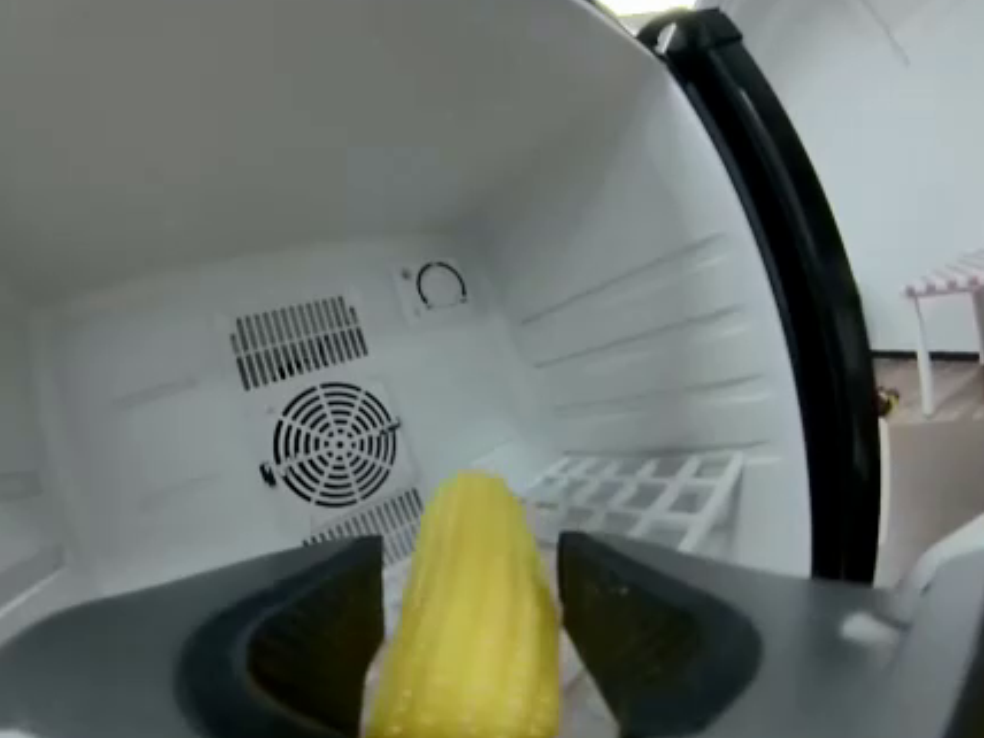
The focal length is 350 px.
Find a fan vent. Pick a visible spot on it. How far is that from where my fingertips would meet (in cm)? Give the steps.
Where the fingertips would meet: pixel (487, 524), depth ~ 11.0 cm
Fan vent: pixel (336, 444), depth ~ 22.5 cm
Ahead = object depth - fingertip depth = 22.5 - 11.0 = 11.5 cm
Right of the fingertips ~ -9.4 cm
Down from the fingertips ~ 0.1 cm
Straight-line distance = sqrt(ahead**2 + right**2 + down**2) = sqrt(11.5**2 + (-9.4)**2 + 0.1**2) = 14.9 cm
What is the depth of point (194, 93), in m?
0.088
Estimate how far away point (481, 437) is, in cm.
29.0
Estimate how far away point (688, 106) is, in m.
0.154
